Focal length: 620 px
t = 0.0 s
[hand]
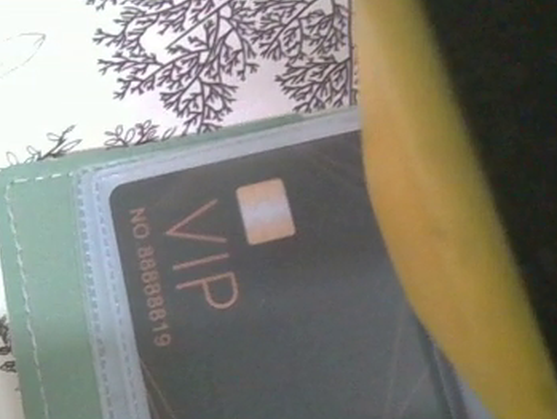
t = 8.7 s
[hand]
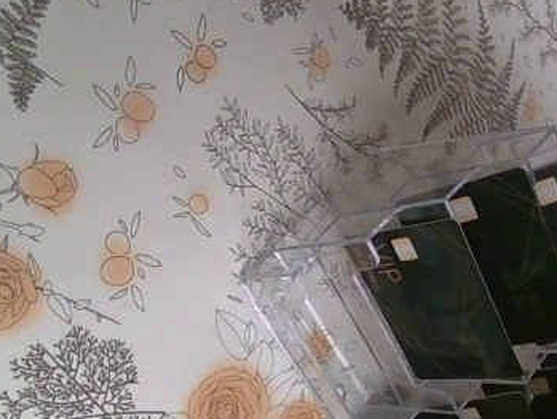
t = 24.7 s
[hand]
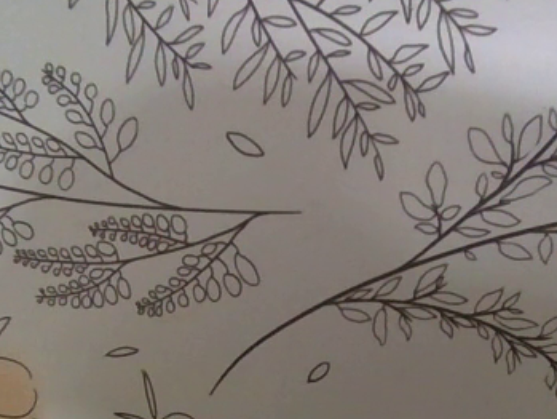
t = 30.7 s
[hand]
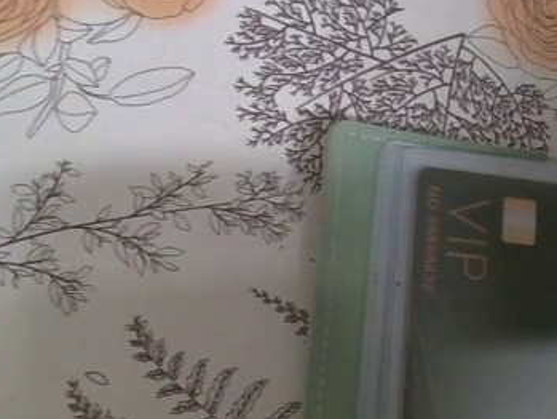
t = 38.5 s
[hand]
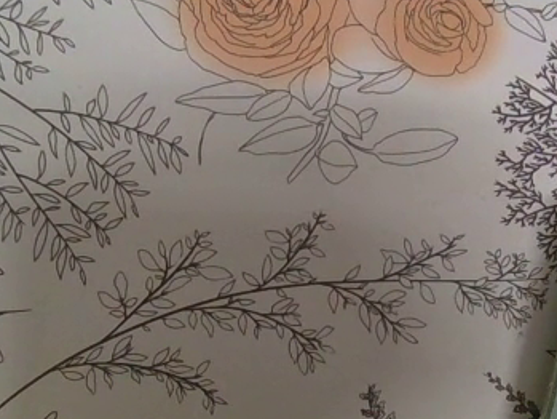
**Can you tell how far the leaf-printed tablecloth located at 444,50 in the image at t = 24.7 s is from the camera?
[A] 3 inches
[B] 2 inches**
A

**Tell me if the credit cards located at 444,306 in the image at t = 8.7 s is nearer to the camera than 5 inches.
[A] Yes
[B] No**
B

